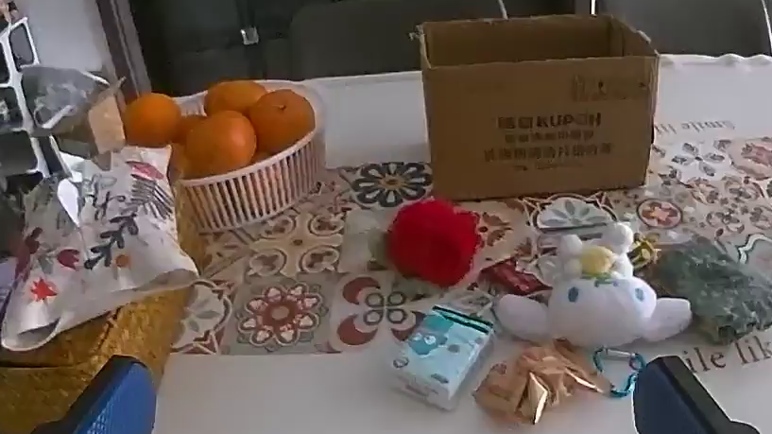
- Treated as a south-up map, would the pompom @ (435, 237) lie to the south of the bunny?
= yes
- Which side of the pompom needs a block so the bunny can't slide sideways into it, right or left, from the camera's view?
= right
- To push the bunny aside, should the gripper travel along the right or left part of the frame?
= right
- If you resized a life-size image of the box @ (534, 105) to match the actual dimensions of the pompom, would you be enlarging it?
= no
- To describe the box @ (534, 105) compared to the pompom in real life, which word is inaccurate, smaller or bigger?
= smaller
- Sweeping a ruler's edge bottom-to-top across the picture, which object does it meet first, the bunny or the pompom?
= the bunny
